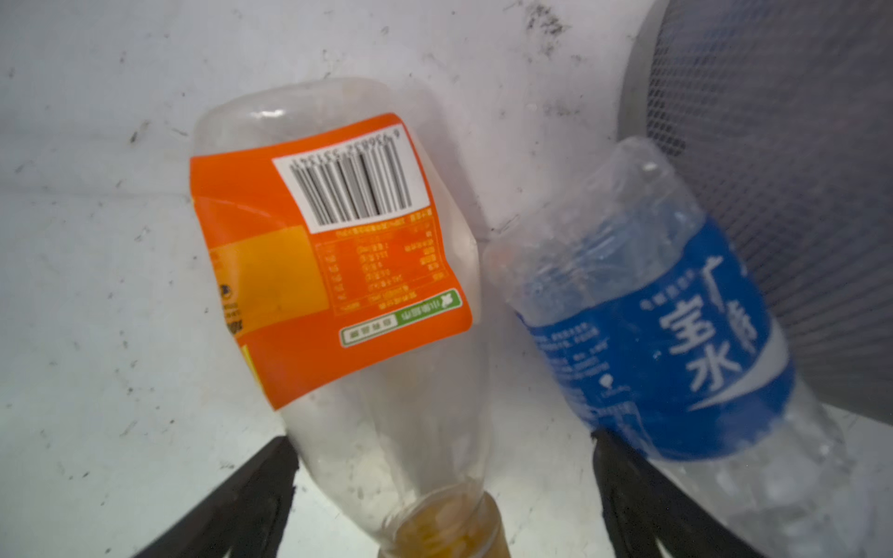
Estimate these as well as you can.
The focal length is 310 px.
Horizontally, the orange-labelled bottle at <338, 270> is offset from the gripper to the left.
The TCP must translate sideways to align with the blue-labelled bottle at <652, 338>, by 5.1 cm to the right.
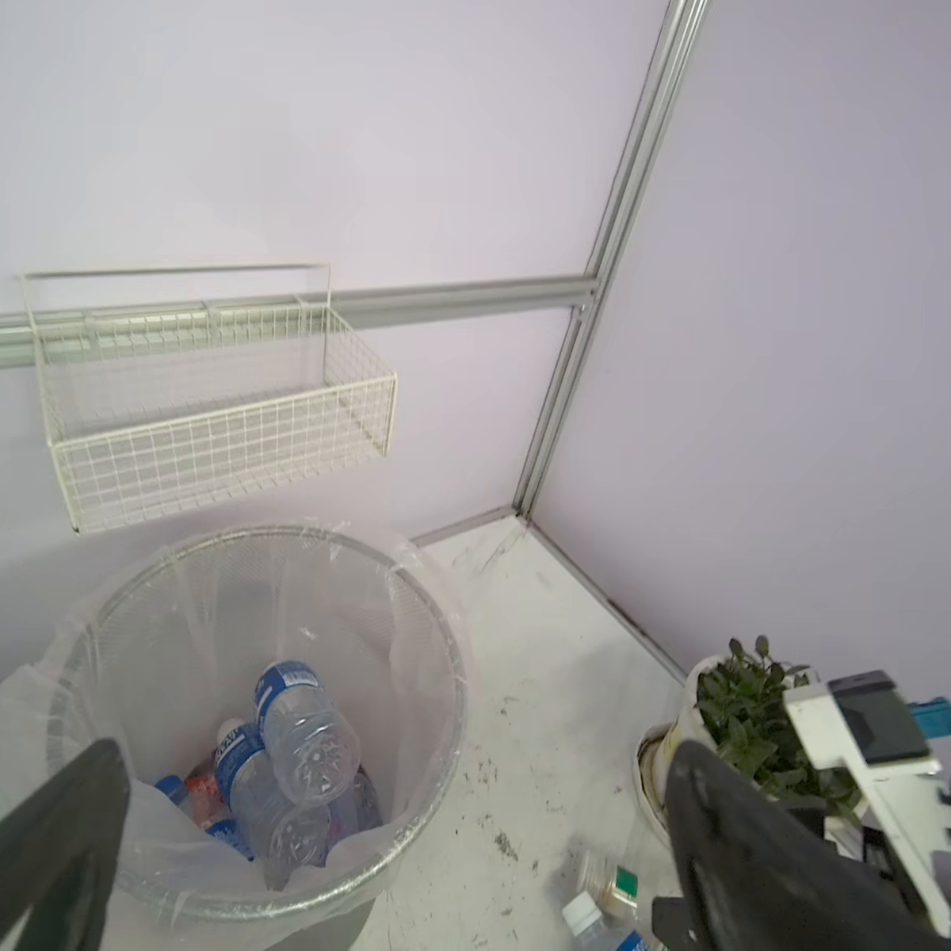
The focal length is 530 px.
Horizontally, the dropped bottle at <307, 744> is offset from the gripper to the left.
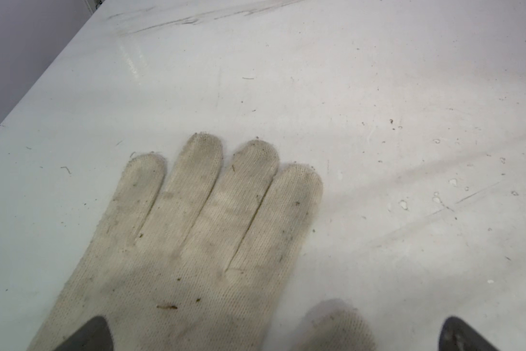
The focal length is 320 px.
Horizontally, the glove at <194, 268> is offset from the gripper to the left.
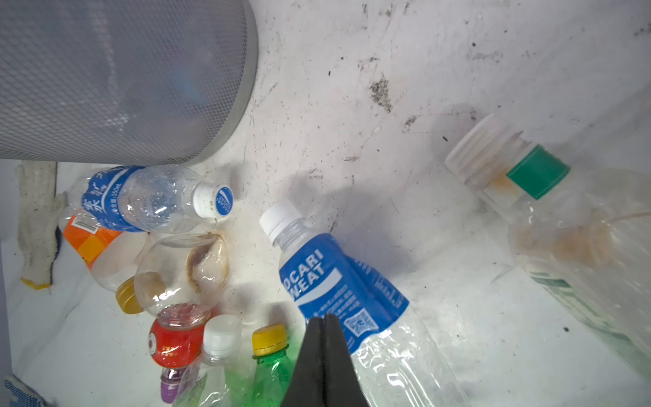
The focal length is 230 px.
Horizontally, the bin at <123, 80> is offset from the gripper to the left.
